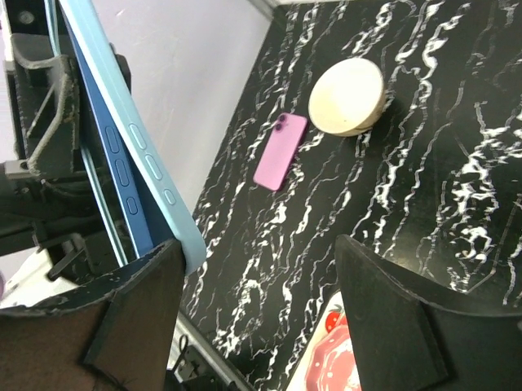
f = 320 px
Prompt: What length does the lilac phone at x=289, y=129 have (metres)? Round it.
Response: Approx. 0.15 m.

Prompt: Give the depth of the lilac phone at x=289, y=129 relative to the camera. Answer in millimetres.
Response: Approx. 602 mm.

